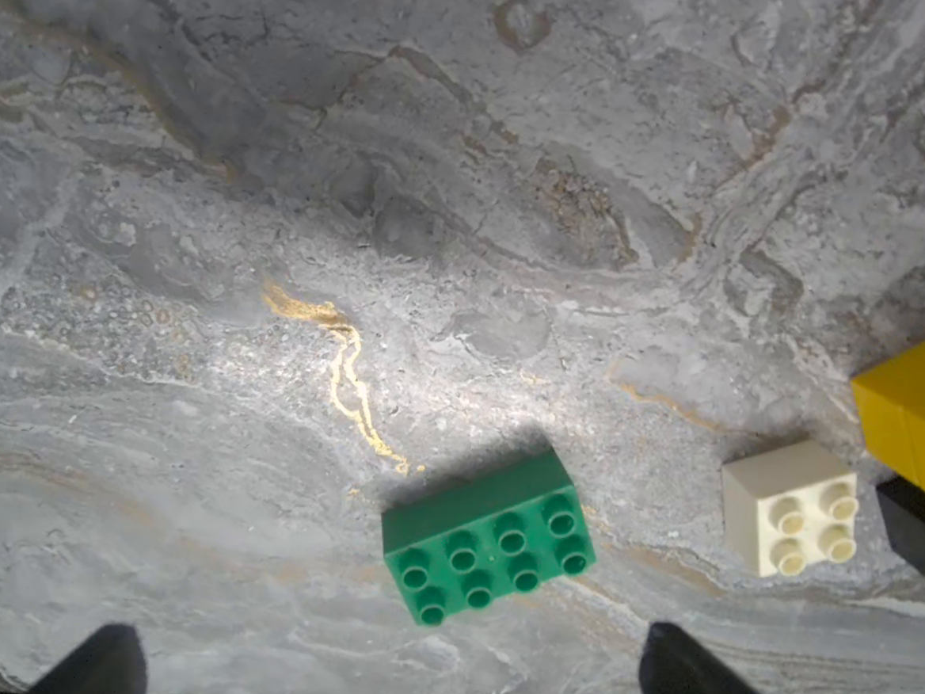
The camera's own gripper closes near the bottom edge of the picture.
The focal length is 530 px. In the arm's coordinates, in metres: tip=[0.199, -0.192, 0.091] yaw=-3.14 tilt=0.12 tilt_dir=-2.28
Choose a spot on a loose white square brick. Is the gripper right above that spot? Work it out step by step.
Loose white square brick: pixel (792, 518)
Spot straight below the gripper: (372, 419)
Offset right in the image ≈ 0.135 m
Offset up in the image ≈ -0.027 m
Image right, in the arm's axes = (cos(yaw), sin(yaw)) = (cos(-3.14), sin(-3.14)) = (-1.000, -0.002)
Image up, in the arm's axes = (-sin(yaw), cos(yaw)) = (0.002, -1.000)
Move = offset right × image right + offset up × image up = 0.135 × (-1.000, -0.002) + (-0.027) × (0.002, -1.000) = (-0.135, 0.027) m
Goal = tip + move = (0.199, -0.192) + (-0.135, 0.027) = (0.064, -0.165) m
Distance to move = √((-0.135)² + 0.027²) = 0.138 m
Lined up (within 0.02 m)? 0.138 ≥ 0.02, so no
